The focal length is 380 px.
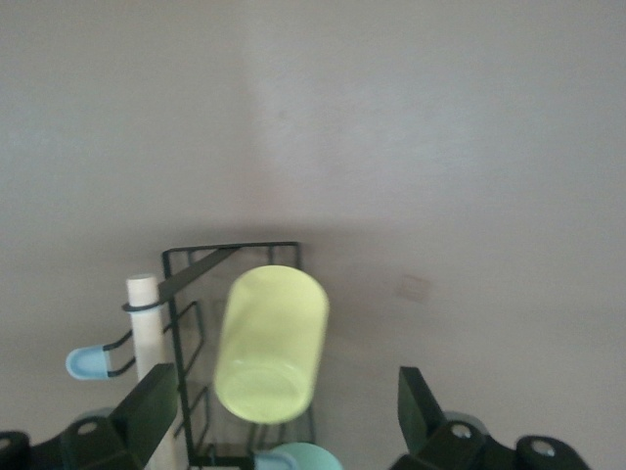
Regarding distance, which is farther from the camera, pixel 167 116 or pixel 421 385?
pixel 167 116

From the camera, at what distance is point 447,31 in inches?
12.84

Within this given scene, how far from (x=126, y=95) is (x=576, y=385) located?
509mm

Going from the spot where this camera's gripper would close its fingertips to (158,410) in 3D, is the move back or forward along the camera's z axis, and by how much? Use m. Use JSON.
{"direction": "back", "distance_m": 0.030}

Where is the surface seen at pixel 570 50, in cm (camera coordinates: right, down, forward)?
(21.9, -16.0, 32.2)

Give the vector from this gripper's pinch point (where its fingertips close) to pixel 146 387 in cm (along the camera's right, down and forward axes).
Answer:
(-4.7, -0.8, -3.5)

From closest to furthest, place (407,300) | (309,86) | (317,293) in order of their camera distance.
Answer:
(317,293) → (309,86) → (407,300)

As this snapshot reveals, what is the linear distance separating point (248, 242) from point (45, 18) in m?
0.27

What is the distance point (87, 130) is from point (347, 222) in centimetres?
26.1

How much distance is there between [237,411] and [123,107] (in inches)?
11.39

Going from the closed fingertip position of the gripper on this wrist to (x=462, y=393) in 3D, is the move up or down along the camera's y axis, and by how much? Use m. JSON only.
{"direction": "down", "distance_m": 0.095}

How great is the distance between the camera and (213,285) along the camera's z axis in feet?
1.22

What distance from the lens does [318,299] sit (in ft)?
0.89

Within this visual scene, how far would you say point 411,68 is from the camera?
332mm

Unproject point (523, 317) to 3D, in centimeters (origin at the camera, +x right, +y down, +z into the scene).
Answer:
(19.8, 7.7, 35.7)

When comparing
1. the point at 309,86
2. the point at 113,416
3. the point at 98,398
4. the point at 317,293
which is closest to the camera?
the point at 113,416

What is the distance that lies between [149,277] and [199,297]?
0.17 metres

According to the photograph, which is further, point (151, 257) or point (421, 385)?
point (151, 257)

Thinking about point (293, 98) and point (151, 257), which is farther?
point (151, 257)

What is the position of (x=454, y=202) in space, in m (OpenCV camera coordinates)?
(0.127, -0.031, 0.346)

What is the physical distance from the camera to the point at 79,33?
1.122 ft

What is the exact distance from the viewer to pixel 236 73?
341mm

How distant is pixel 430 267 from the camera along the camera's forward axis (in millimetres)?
356

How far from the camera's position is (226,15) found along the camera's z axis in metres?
0.33

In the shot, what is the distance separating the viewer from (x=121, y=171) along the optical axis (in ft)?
1.18

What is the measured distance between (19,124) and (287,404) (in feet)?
1.19

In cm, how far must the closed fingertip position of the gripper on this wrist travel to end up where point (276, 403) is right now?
7.3
